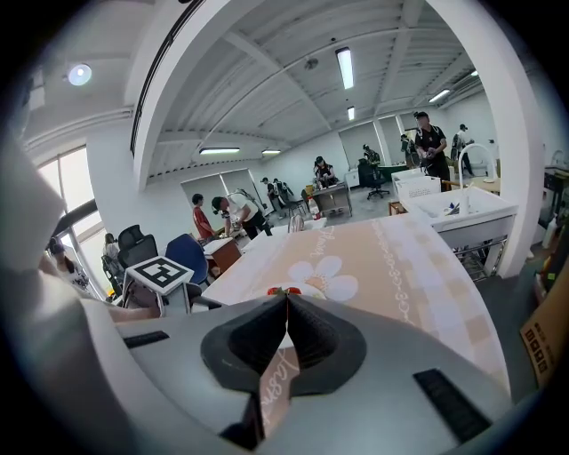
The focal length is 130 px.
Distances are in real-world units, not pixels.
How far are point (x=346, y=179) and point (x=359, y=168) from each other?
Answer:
5.6 ft
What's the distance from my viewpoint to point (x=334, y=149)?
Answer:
14.9 ft
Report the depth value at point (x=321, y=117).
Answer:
10.5 ft
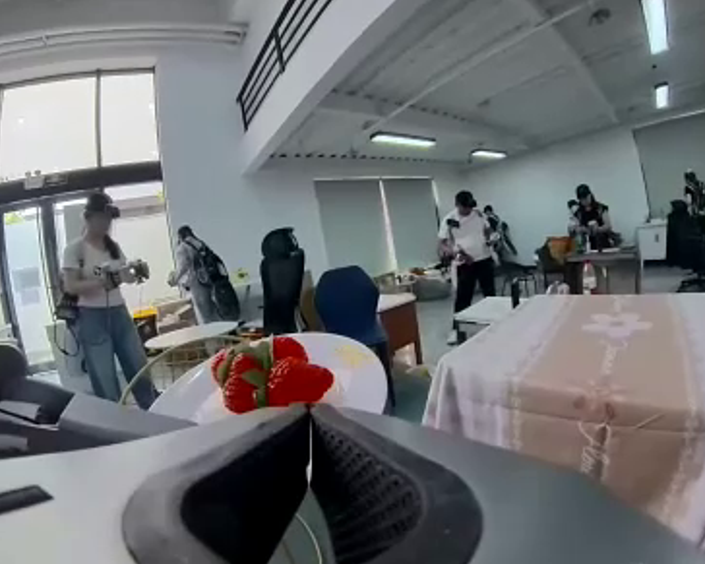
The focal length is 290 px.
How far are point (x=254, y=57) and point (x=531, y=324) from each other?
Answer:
15.4 ft
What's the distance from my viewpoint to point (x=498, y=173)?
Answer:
17.6 ft
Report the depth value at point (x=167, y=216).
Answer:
11.7 ft
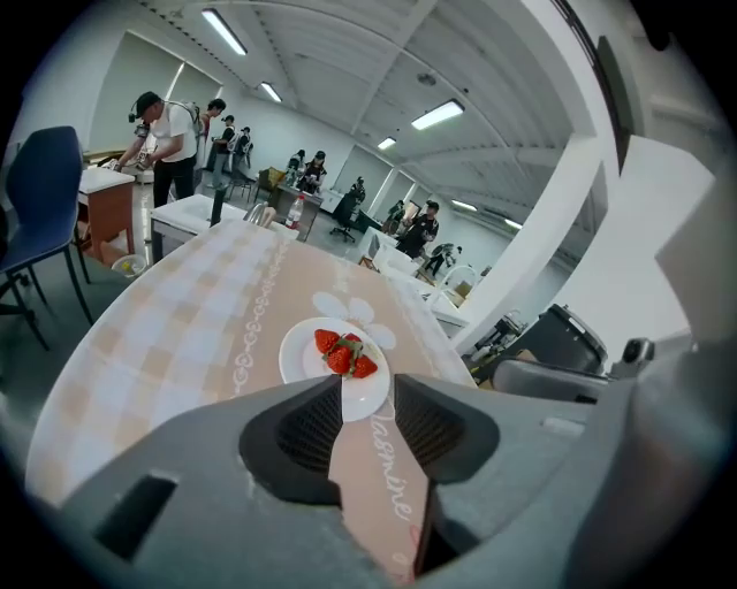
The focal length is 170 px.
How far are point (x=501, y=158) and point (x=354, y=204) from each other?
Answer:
9.9 ft
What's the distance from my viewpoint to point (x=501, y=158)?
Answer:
6.3 ft
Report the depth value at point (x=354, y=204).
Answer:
12.2 ft
